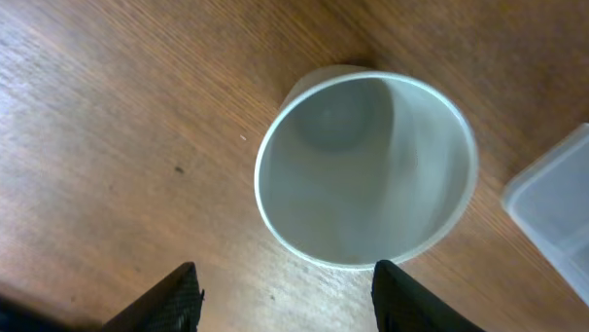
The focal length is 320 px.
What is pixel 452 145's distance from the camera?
11.6 centimetres

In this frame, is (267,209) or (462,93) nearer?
(267,209)

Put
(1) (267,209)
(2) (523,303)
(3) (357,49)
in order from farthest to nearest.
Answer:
(2) (523,303) > (3) (357,49) > (1) (267,209)

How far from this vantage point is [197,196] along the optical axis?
0.684 feet

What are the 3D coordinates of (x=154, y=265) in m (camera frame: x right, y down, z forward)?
(-0.106, 0.075, 0.235)

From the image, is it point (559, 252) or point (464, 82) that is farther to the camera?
point (559, 252)

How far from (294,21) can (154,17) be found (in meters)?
0.07

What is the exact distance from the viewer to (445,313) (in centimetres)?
6.3

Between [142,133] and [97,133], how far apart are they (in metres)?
0.03

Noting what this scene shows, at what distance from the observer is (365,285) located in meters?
0.24

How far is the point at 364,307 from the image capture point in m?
0.25

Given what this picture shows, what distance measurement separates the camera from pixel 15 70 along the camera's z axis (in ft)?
0.57

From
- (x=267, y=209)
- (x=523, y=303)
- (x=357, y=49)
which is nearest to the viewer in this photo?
(x=267, y=209)

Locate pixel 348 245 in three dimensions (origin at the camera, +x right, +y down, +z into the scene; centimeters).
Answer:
(2.3, 3.4, 13.7)

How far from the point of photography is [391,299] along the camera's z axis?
80mm

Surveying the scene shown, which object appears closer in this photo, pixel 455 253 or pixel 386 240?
pixel 386 240

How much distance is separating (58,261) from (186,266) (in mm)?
212

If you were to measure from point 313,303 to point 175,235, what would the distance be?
0.395 feet

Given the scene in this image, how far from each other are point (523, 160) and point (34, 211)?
32.6 cm

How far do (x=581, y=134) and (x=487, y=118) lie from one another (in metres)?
0.06

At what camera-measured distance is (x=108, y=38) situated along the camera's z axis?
166 millimetres

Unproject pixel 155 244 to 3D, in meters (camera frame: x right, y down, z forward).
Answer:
(-0.101, 0.057, 0.226)

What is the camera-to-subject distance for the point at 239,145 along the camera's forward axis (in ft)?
0.63
